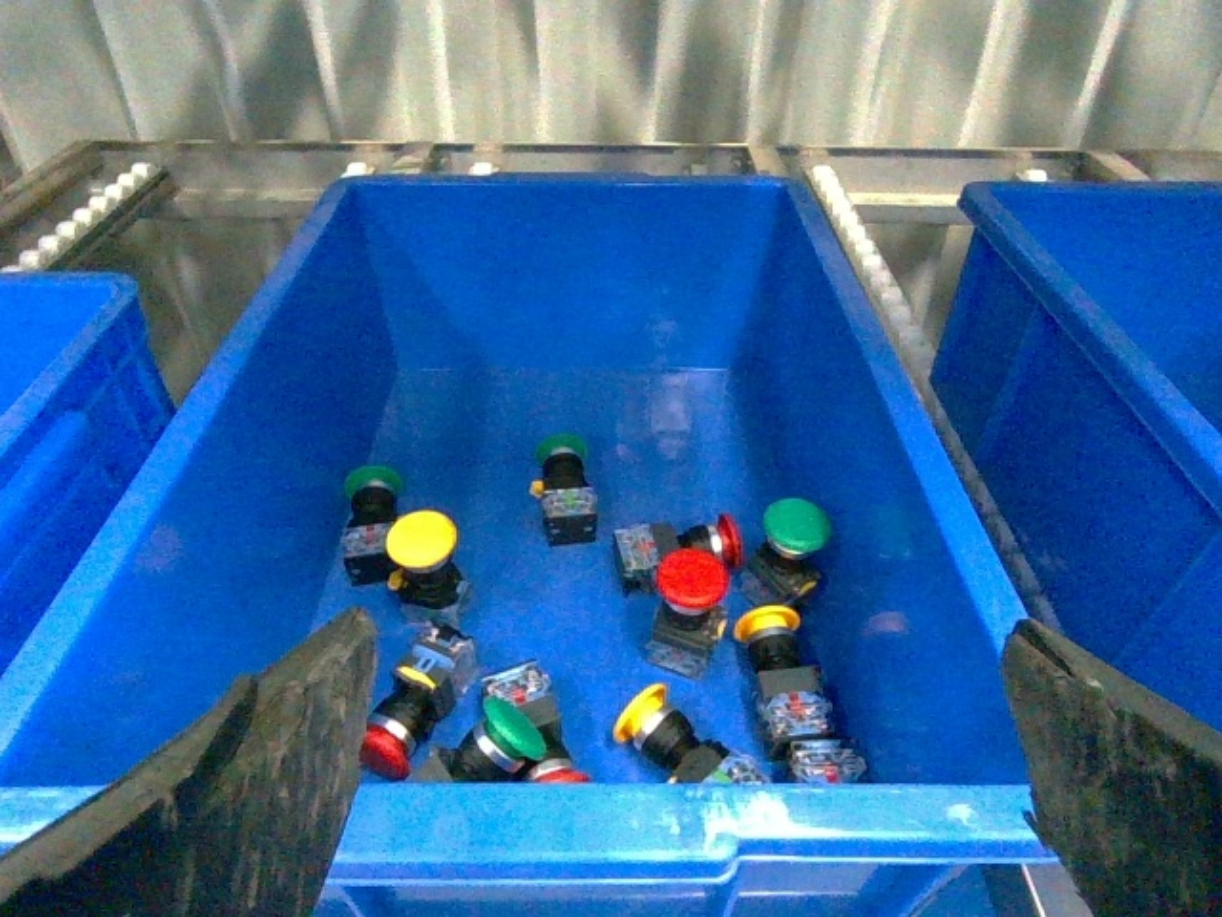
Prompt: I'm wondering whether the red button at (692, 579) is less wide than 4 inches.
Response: yep

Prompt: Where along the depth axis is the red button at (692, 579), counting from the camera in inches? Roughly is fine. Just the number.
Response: 16

